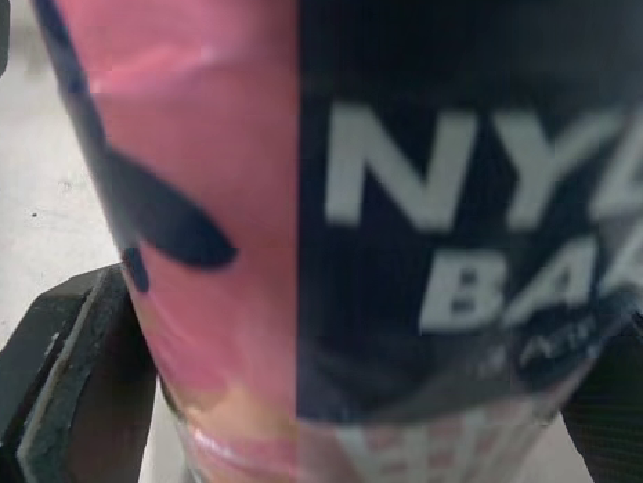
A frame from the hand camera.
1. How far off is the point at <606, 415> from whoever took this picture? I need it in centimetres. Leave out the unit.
7.5
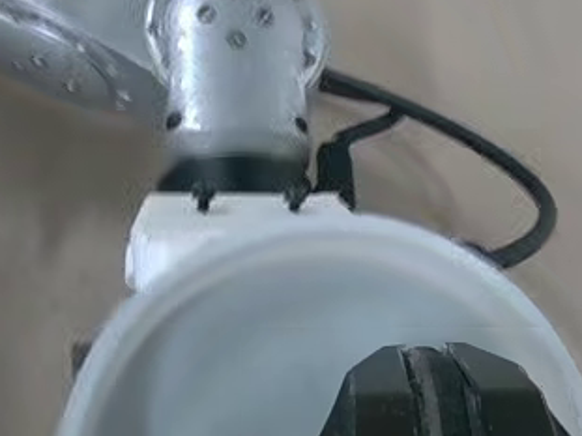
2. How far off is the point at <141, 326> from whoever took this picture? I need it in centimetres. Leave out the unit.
9.5
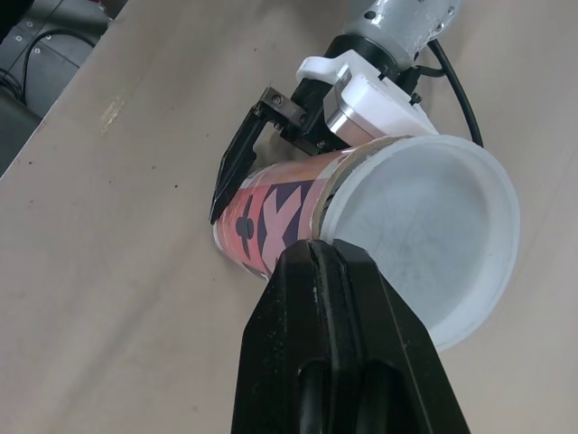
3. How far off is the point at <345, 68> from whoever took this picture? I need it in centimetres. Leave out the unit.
16.9
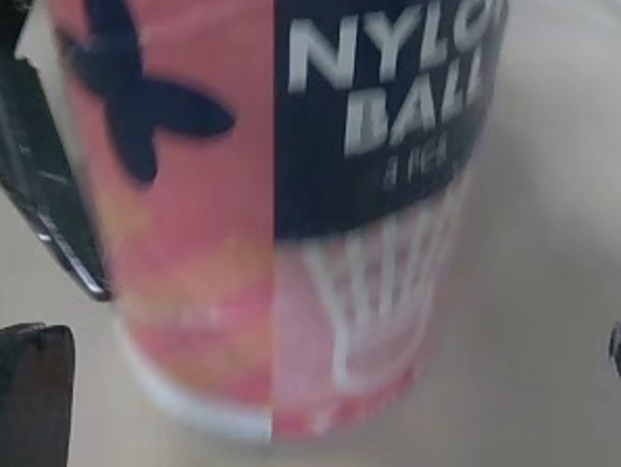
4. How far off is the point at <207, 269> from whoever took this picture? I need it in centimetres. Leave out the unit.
11.8
